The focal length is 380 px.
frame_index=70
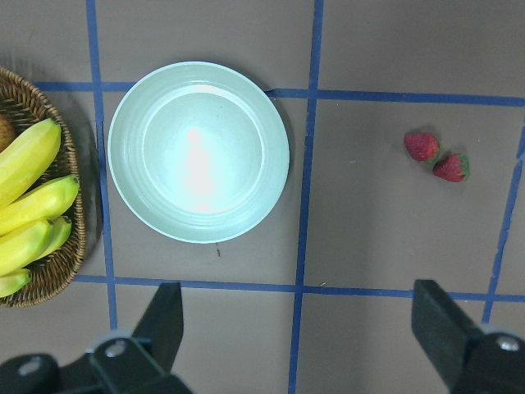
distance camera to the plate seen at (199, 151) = 43.2 centimetres
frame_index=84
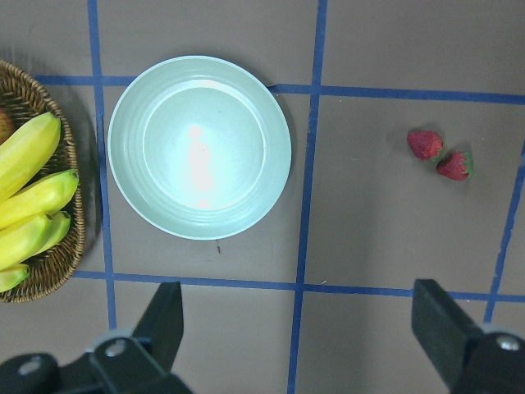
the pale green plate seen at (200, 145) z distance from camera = 42.7 centimetres
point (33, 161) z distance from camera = 37.4 centimetres
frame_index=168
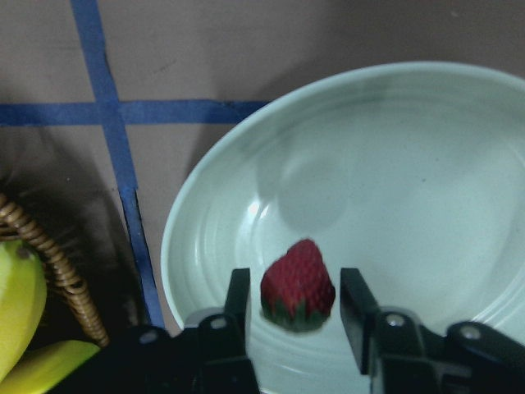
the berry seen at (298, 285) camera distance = 14.1 centimetres
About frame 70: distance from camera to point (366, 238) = 46.2 centimetres
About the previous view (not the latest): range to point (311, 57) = 40.6 centimetres
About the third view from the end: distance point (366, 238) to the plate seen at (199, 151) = 22.2 centimetres
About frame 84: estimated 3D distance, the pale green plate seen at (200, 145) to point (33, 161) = 16.5 centimetres
